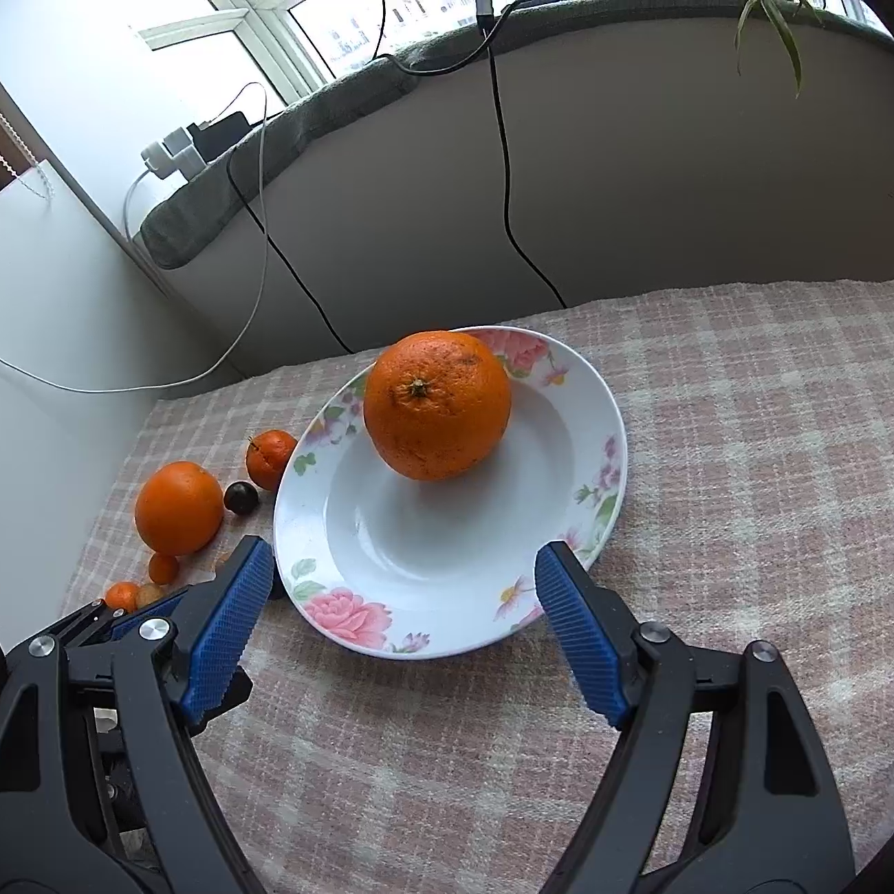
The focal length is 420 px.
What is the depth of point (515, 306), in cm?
40.8
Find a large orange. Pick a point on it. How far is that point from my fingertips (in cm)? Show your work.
Where the fingertips would meet: pixel (403, 551), depth ≈ 12.9 cm
Large orange: pixel (437, 405), depth ≈ 18.1 cm
Ahead = object depth - fingertip depth = 18.1 - 12.9 = 5.2 cm
Right of the fingertips ≈ 1.5 cm
Down from the fingertips ≈ -4.9 cm
Straight-line distance = √(ahead² + right² + down²) = √(5.2² + 1.5² + (-4.9)²) = 7.3 cm
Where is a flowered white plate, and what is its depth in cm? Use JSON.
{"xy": [395, 566], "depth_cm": 20.1}
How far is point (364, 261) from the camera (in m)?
0.409
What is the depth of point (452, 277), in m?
0.400
